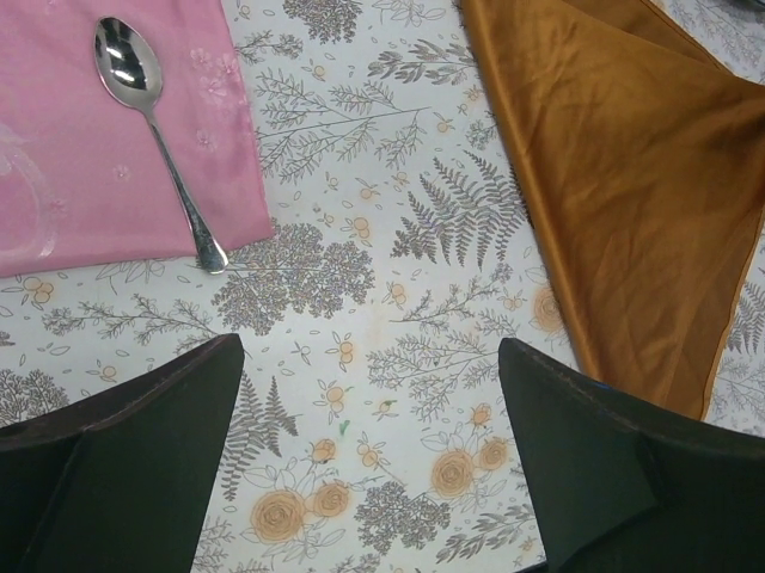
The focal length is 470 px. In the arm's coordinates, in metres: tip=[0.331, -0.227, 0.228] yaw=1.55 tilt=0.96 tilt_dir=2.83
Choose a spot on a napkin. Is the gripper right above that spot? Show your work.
Napkin: pixel (635, 203)
Going straight down, the gripper lands at: (267, 321)
Gap right in the image ≈ 0.350 m
Gap up in the image ≈ 0.111 m
Image right, in the arm's axes = (cos(yaw), sin(yaw)) = (cos(1.55), sin(1.55)) = (0.021, 1.000)
Image up, in the arm's axes = (-sin(yaw), cos(yaw)) = (-1.000, 0.021)
Move = gap right × image right + gap up × image up = 0.350 × (0.021, 1.000) + 0.111 × (-1.000, 0.021) = (-0.104, 0.352) m
Target = tip + move = (0.331, -0.227) + (-0.104, 0.352) = (0.227, 0.125) m
Distance to move = √((-0.104)² + 0.352²) = 0.367 m
Lined up (within 0.02 m)? 0.367 ≥ 0.02, so no
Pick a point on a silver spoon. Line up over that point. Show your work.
Silver spoon: pixel (155, 131)
Going straight down, the gripper lands at: (267, 321)
Gap right in the image ≈ -0.076 m
Gap up in the image ≈ 0.127 m
Image right, in the arm's axes = (cos(yaw), sin(yaw)) = (cos(1.55), sin(1.55)) = (0.021, 1.000)
Image up, in the arm's axes = (-sin(yaw), cos(yaw)) = (-1.000, 0.021)
Move = gap right × image right + gap up × image up = -0.076 × (0.021, 1.000) + 0.127 × (-1.000, 0.021) = (-0.129, -0.073) m
Target = tip + move = (0.331, -0.227) + (-0.129, -0.073) = (0.202, -0.300) m
Distance to move = √((-0.129)² + (-0.073)²) = 0.148 m
Already lined up (within 0.02 m)? 0.148 ≥ 0.02, so no
